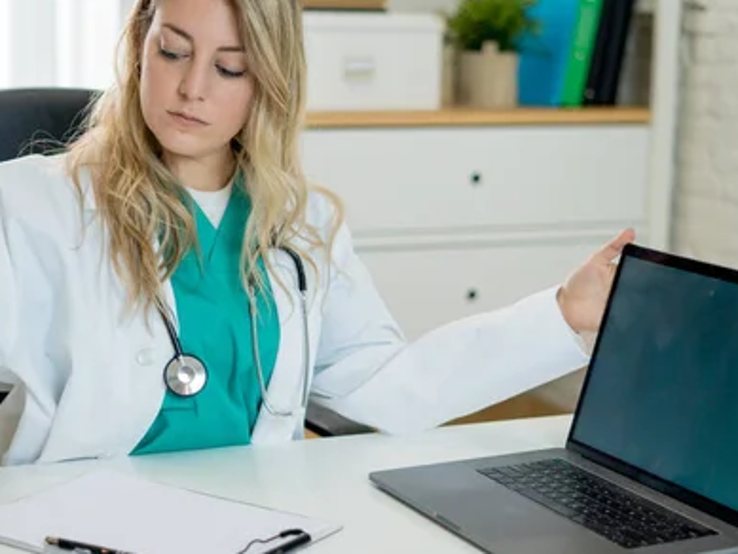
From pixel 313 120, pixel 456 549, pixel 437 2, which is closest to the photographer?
pixel 456 549

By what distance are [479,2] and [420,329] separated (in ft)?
2.43

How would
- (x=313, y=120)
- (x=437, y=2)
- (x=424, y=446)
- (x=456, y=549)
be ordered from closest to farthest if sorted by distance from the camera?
(x=456, y=549), (x=424, y=446), (x=313, y=120), (x=437, y=2)

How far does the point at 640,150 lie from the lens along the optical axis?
301 centimetres

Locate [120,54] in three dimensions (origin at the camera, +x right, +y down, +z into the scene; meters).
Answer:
(-0.28, -0.25, 1.60)

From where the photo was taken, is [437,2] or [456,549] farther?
[437,2]

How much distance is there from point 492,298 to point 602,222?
11.8 inches

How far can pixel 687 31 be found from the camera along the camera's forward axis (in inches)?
119

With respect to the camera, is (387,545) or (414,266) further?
(414,266)

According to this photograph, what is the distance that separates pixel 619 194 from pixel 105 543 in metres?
2.07

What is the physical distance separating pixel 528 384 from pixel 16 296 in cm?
56

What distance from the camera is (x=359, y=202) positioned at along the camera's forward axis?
2.77 metres

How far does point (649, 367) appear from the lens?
1.33m

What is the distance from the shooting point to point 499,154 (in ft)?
9.47

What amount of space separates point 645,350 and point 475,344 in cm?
26

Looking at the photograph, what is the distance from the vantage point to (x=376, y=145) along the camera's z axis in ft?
9.10

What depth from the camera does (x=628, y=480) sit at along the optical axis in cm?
133

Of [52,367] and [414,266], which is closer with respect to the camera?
[52,367]

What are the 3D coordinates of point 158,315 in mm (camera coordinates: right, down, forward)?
(-223, 41, 1483)

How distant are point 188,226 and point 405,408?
310 millimetres

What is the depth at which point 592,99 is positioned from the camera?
305 cm

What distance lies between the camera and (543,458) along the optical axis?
1.40m

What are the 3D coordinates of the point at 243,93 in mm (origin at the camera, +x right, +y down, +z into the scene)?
(-137, -200, 1533)
